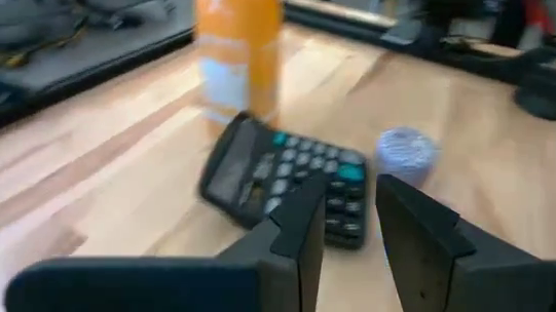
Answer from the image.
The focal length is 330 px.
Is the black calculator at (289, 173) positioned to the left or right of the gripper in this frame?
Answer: left
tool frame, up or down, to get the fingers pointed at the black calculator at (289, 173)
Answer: down
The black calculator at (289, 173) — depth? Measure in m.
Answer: 0.311
